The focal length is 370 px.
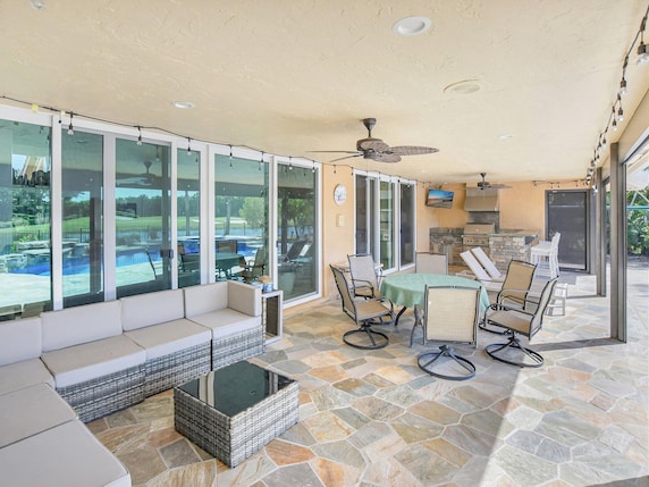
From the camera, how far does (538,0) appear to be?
1664 millimetres

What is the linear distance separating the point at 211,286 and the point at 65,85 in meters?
2.39

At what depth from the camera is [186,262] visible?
456 centimetres

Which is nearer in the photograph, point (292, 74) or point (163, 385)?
point (292, 74)

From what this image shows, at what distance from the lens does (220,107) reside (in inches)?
127

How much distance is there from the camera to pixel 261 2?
1.67 meters

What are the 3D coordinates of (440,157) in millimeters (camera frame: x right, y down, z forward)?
(1897, -1407, 5983)

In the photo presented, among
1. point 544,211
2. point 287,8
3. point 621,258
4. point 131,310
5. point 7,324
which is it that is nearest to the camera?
point 287,8

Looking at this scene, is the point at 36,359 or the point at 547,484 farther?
the point at 36,359

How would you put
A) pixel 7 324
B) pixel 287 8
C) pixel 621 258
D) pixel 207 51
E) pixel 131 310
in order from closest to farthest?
pixel 287 8
pixel 207 51
pixel 7 324
pixel 131 310
pixel 621 258

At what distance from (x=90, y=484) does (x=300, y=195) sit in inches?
198

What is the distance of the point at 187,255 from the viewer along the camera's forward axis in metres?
4.56

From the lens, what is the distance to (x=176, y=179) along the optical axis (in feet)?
14.5

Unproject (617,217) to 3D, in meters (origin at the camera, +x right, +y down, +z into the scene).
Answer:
(3.78, -0.34, 4.74)

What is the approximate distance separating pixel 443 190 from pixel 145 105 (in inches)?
356

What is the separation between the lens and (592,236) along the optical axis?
927 centimetres

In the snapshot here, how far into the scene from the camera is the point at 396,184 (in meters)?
8.97

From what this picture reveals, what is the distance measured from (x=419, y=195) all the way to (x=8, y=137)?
28.8ft

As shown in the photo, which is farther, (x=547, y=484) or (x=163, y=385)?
(x=163, y=385)

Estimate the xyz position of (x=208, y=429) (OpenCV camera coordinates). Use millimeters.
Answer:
(-775, 1240, 2428)

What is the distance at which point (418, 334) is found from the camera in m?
4.88

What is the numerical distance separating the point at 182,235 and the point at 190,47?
9.13 feet

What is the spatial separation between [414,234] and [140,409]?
26.8 feet
